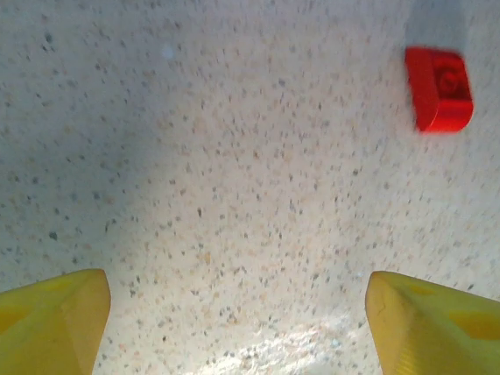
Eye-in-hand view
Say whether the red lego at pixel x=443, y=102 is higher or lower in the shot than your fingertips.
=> higher
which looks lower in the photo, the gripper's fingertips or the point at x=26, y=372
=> the point at x=26, y=372
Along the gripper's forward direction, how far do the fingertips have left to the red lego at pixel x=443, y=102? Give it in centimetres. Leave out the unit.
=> 15
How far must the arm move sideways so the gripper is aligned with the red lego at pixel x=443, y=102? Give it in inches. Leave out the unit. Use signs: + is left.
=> -5
